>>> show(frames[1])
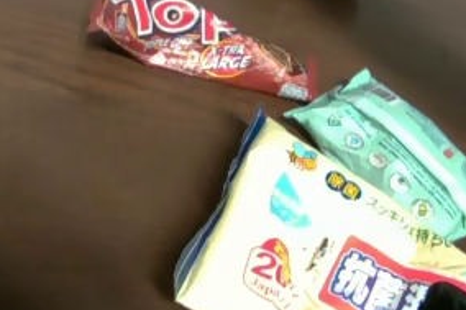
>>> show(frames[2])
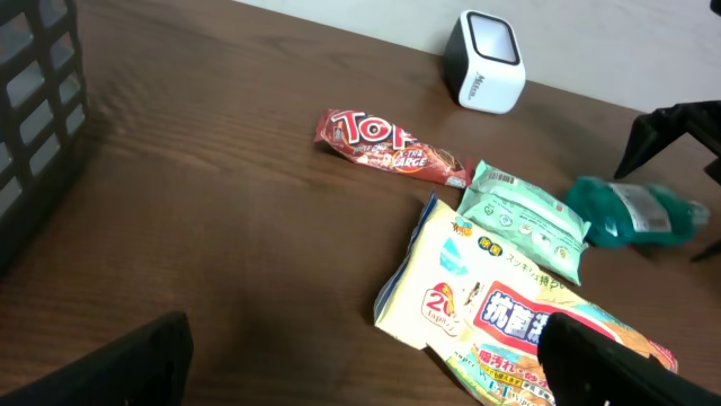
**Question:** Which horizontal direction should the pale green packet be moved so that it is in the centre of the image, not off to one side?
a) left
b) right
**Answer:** a

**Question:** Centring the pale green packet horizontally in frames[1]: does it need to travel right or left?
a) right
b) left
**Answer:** b

